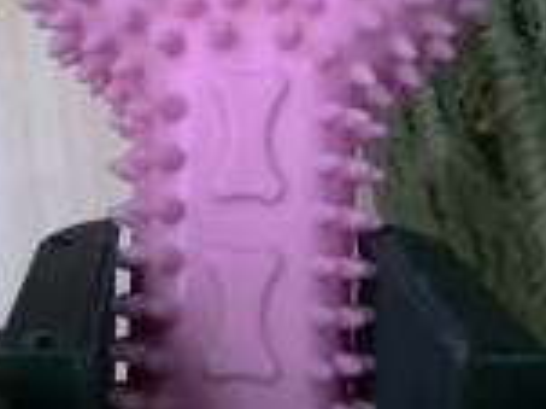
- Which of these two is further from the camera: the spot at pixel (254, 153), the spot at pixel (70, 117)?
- The spot at pixel (70, 117).
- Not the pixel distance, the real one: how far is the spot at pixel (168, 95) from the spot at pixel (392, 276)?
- Roughly 3 centimeters.
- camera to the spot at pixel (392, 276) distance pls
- Roughly 8 centimeters.
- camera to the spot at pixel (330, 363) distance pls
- Roughly 8 centimeters.
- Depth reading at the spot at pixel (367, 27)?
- Roughly 8 centimeters.
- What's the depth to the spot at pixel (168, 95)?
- Roughly 8 centimeters.
